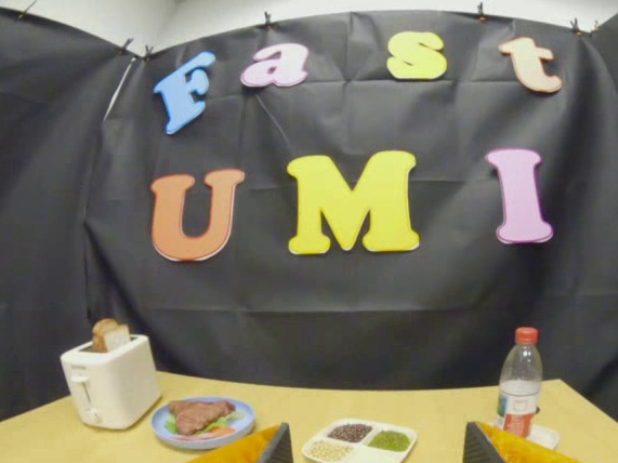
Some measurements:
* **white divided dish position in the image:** (360, 448)
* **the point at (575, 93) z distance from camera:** 86 centimeters
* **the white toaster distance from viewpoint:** 48 centimeters
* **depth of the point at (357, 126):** 100 centimeters
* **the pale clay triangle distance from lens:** No pale clay triangle in view
